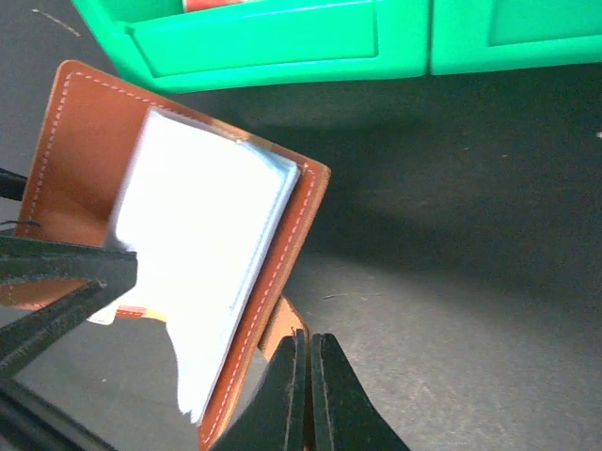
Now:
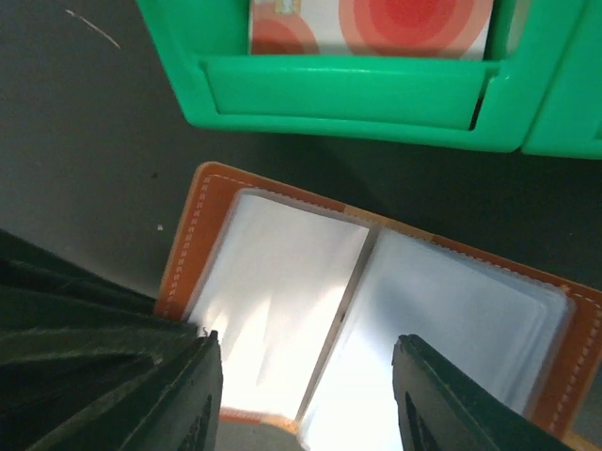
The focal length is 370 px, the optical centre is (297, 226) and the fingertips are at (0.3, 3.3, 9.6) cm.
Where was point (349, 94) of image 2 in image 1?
[265, 38]
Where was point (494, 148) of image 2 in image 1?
[404, 73]
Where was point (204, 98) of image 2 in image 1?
[138, 63]
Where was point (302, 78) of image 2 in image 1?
[220, 28]
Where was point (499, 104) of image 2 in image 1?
[387, 22]
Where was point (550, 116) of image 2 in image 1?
[441, 29]
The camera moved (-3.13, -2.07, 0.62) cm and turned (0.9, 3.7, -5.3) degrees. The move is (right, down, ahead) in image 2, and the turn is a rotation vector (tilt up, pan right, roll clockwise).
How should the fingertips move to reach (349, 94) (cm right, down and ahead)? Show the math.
In image 1: (265, 38)
Lens distortion: small
With the camera's turn undone = (265, 38) rotated by (-0.9, -3.7, 5.3) degrees = (258, 41)
Parallax in x = 258 - 349 = -91 px
Pixels from centre = 258 - 297 = -39 px
Depth = (focal length * move right - pixels from centre * move ahead) / parallax = (370 * (-3.13) - (-39) * 0.62) / (-91) = (-1158.1 - (-24.18)) / (-91) = -1133.92 / (-91) = 12.5 cm
Right of the camera = (x - centre x) * depth / focal length = (349 - 297) * 12.5 / 370 = 1.8 cm
Down from the camera = (y - centre y) * depth / focal length = (94 - 226) * 12.5 / 370 = -4.5 cm
Offset = (right, down, depth) - fingertips = (1.8, -4.5, 12.5) - (0.3, 3.3, 9.6) = (1.5, -7.8, 2.9) cm
Would the fingertips close on that exact spot? no
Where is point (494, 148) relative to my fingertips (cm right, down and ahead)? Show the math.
In image 1: (404, 73)
Lens distortion: small
With the camera's turn undone = (404, 73) rotated by (-0.9, -3.7, 5.3) degrees = (391, 92)
Parallax in x = 391 - 494 = -103 px
Pixels from centre = 391 - 297 = 94 px
Depth = (focal length * move right - pixels from centre * move ahead) / parallax = (370 * (-3.13) - 94 * 0.62) / (-103) = (-1158.1 - 58.28) / (-103) = -1216.38 / (-103) = 11.8 cm
Right of the camera = (x - centre x) * depth / focal length = (494 - 297) * 11.8 / 370 = 6.3 cm
Down from the camera = (y - centre y) * depth / focal length = (148 - 226) * 11.8 / 370 = -2.5 cm
Offset = (right, down, depth) - fingertips = (6.3, -2.5, 11.8) - (0.3, 3.3, 9.6) = (6.0, -5.8, 2.2) cm
Would the fingertips close on that exact spot? no
